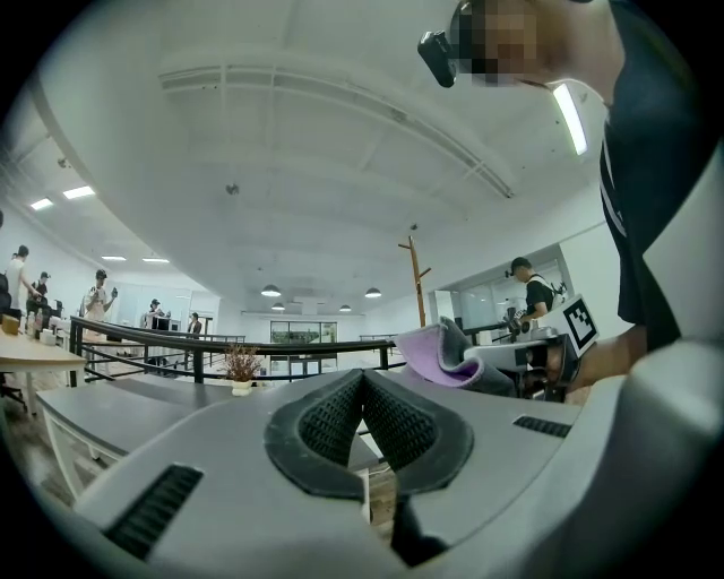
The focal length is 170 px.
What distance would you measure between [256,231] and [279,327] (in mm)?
4075

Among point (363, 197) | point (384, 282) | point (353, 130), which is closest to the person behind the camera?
point (353, 130)

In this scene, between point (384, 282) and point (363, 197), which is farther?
point (384, 282)

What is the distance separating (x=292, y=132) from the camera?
1830 mm

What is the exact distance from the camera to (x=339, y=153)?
7.423ft

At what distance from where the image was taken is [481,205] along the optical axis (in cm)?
330.4

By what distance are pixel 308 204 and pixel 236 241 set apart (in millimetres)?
2499

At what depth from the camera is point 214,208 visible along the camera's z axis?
8.930ft

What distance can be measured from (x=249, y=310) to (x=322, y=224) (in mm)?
5012

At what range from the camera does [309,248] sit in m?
4.891

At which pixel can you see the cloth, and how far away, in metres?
[442,351], 0.184 metres

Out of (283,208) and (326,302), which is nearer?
(283,208)

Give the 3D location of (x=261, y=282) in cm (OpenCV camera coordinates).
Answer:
(-408.3, -13.0, 637.1)

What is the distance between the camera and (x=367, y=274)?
671.3 centimetres

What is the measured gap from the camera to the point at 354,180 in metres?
2.805

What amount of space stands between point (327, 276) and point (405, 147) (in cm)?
524.9

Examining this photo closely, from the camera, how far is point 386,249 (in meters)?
5.278

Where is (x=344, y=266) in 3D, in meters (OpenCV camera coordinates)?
(-0.645, -0.690, 6.112)
